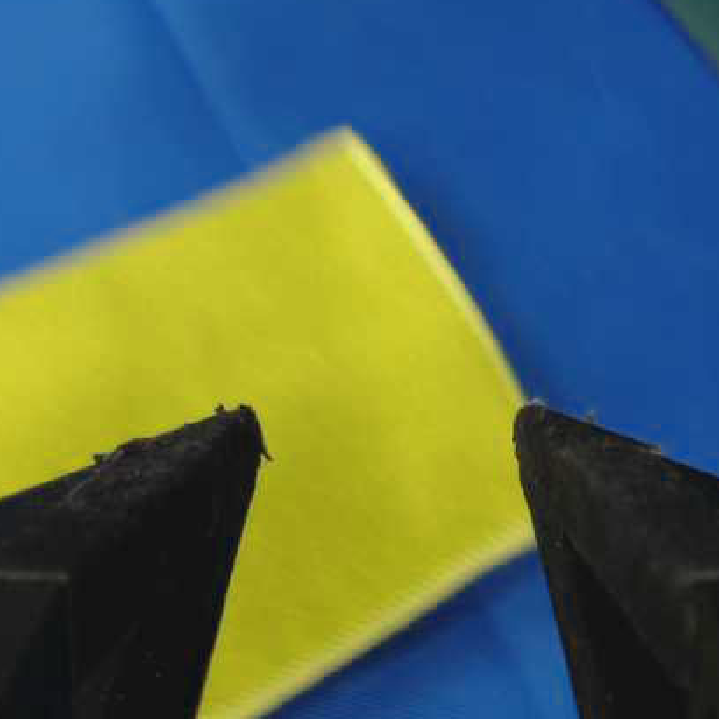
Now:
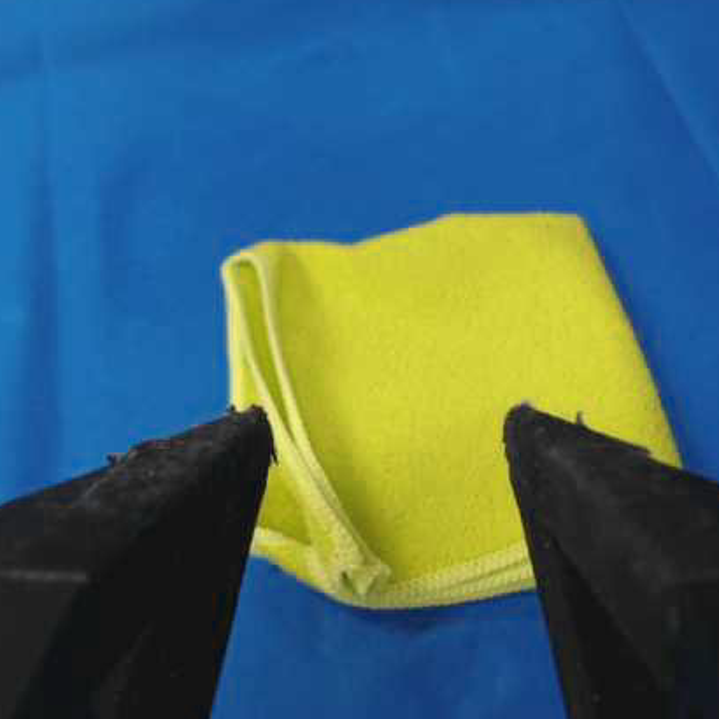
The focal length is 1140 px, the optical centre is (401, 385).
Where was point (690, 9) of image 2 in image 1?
out of view
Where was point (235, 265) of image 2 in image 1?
out of view
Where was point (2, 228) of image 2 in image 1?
out of view
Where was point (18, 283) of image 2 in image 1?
out of view
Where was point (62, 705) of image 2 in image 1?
on the gripper
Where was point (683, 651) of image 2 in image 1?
on the gripper
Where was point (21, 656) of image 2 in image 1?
on the gripper
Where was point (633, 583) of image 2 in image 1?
on the gripper
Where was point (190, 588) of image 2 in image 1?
on the gripper
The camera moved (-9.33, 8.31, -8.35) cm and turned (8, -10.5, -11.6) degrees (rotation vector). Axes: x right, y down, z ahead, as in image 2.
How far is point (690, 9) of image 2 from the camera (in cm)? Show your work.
In image 1: out of view, so can't triangulate
Depth ≈ 54.4 cm
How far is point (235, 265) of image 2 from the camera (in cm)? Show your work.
In image 1: out of view, so can't triangulate
Depth ≈ 41.7 cm
